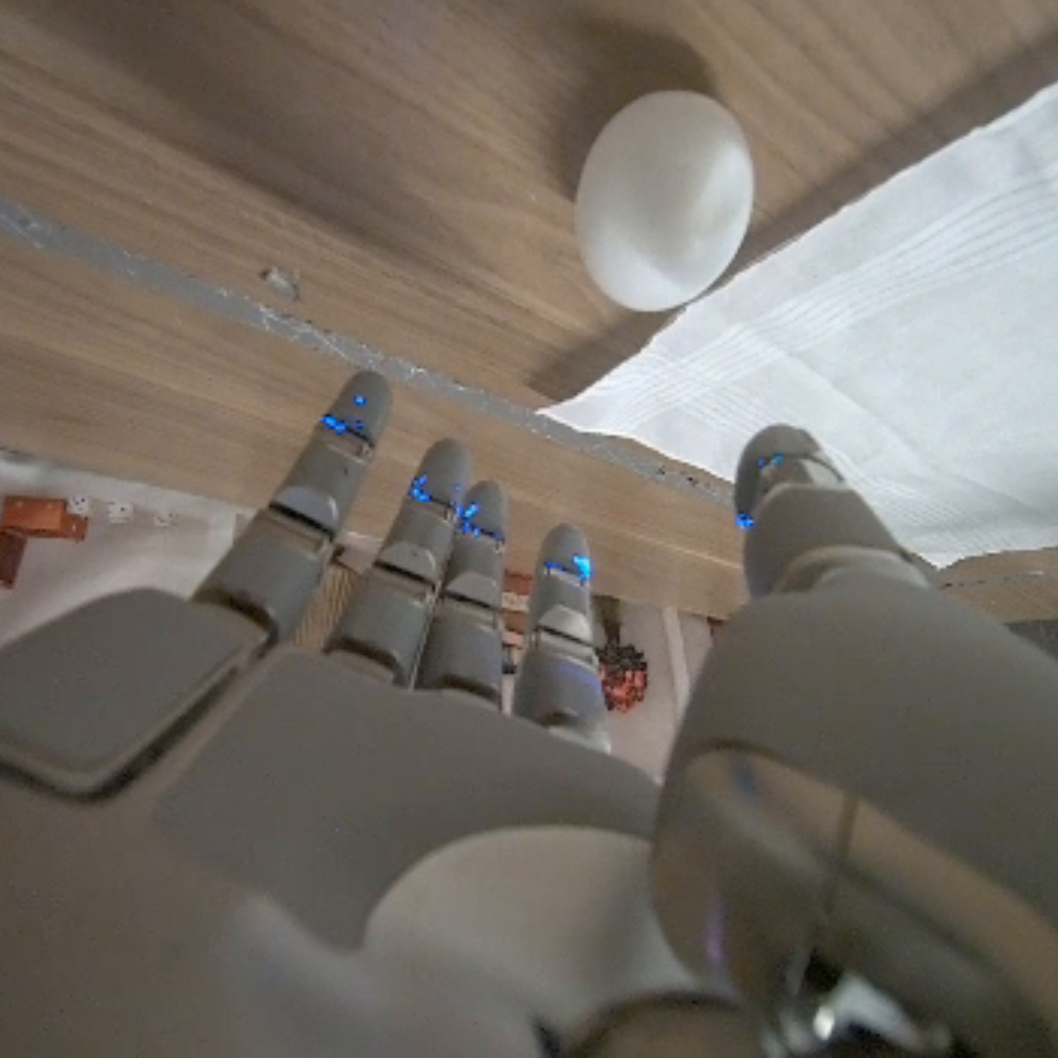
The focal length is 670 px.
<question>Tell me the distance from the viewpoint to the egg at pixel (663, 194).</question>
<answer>Depth: 153 mm.</answer>
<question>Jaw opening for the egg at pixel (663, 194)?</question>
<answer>41 mm wide.</answer>
